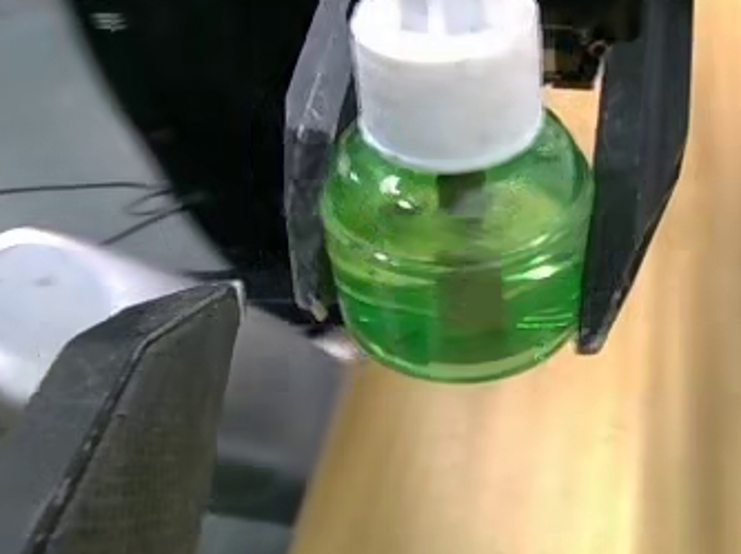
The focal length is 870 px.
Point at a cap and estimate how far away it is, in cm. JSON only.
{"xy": [449, 16], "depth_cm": 10.4}
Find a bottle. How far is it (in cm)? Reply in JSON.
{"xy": [458, 193], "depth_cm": 11.8}
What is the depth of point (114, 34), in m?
0.82
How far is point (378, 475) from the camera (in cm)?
26.3
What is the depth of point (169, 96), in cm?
88.9
